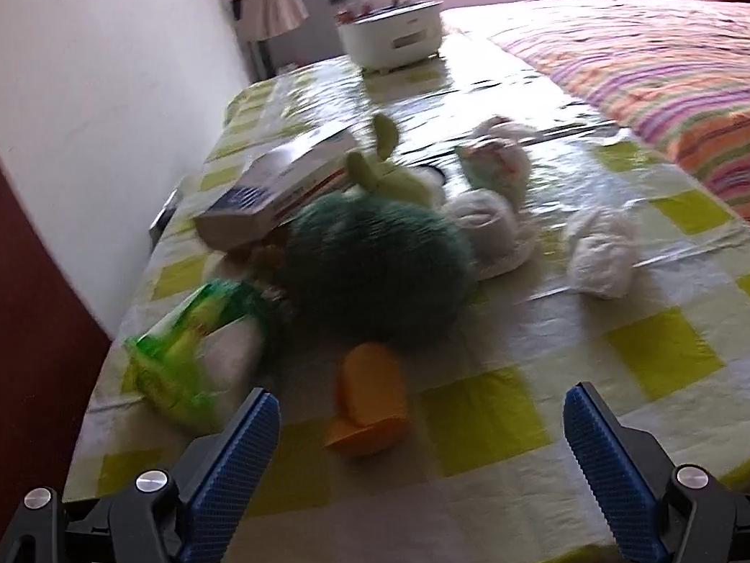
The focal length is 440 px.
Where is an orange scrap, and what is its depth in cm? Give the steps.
Pixel: (367, 406)
Endpoints: (335, 395), (408, 409)
Size in the image = sqrt((408 - 335)**2 + (409 - 395)**2) = 74 px
Real size ~ 3.8 cm
Depth = focal length * real size / size in the image = 440 * 3.8 / 74 = 22.6 cm
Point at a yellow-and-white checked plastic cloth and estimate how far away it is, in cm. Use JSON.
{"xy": [658, 353], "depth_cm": 22.4}
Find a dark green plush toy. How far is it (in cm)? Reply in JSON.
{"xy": [374, 273], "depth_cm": 21.6}
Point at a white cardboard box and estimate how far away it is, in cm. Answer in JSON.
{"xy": [270, 188], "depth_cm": 25.7}
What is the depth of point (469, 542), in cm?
16.8
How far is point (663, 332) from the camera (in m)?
0.235
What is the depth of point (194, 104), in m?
1.041
